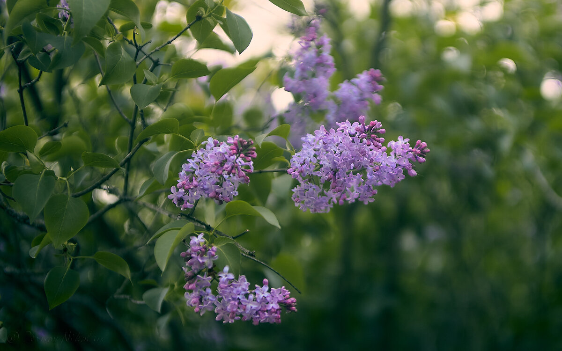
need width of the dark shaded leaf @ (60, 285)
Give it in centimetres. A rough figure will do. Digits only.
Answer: 4
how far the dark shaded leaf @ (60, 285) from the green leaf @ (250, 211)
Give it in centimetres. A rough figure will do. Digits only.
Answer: 22
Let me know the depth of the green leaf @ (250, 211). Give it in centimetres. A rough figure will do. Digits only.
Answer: 55
